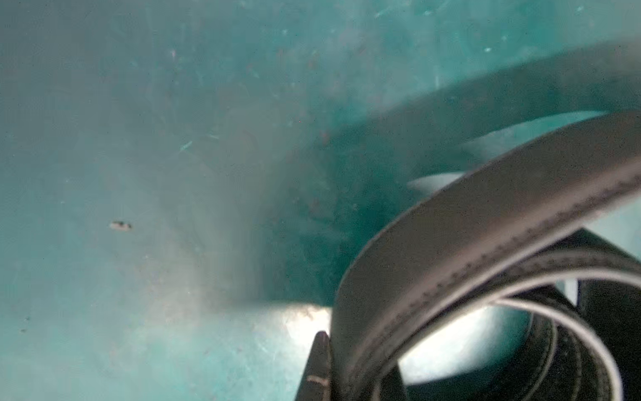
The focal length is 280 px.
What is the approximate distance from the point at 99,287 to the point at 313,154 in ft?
0.299

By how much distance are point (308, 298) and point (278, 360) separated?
0.029 meters

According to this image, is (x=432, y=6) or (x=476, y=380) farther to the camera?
(x=476, y=380)

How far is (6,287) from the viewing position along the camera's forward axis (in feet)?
0.360

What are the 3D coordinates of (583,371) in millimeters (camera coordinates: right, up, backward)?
(96, -58, -98)

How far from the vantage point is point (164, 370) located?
117 millimetres

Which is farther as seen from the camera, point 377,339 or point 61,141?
point 61,141

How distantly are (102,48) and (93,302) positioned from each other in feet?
0.273

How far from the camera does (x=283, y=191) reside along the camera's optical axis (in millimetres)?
96

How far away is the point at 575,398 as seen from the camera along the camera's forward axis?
101 mm

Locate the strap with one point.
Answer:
[504, 210]

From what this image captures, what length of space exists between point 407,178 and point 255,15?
0.216 ft

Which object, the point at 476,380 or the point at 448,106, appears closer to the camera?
the point at 448,106

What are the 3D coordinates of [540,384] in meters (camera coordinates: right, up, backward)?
(0.087, -0.068, -0.108)

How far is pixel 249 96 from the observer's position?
3.48 inches

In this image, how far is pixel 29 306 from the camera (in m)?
0.111

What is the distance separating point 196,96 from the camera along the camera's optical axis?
89mm

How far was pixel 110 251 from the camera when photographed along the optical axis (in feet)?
0.342
